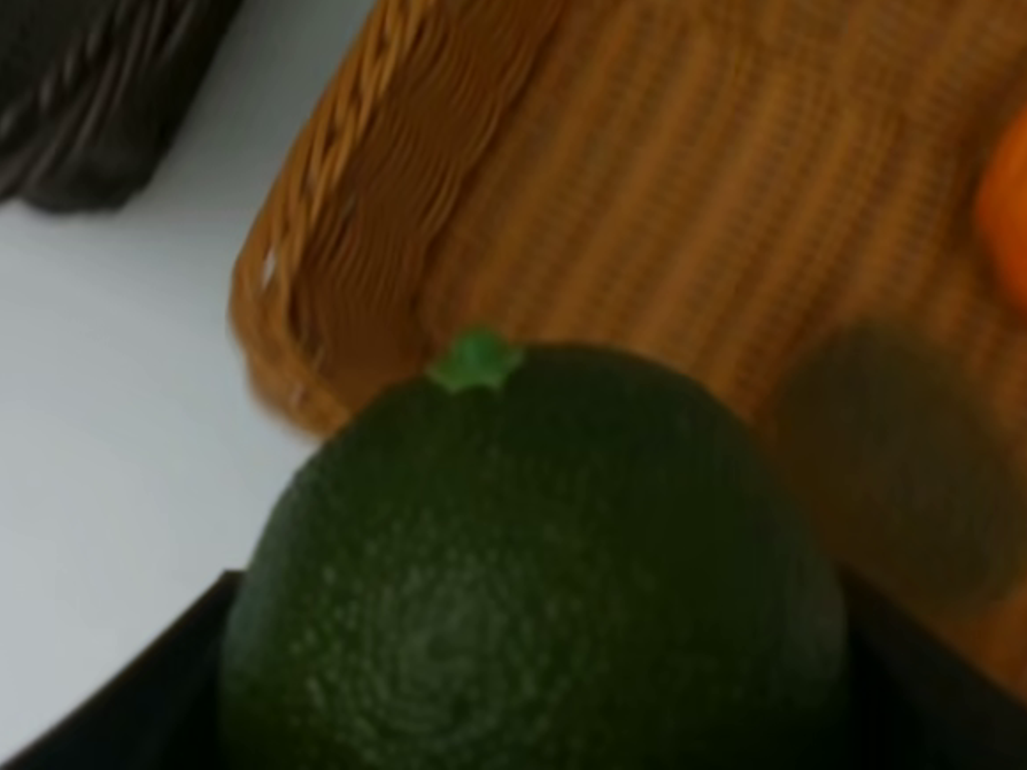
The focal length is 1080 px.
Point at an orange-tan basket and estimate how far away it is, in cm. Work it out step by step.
Location: (691, 142)
Edges: (232, 318), (1017, 318)
Apparent size = 1017 - 232 = 785 px
Physical size ≈ 22.3 cm
Depth = focal length * physical size / apparent size = 1080 * 22.3 / 785 = 30.7 cm
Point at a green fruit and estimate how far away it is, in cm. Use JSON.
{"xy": [546, 565], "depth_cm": 8.0}
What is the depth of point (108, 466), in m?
0.313
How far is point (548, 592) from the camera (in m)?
0.079
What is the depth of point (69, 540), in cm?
30.9
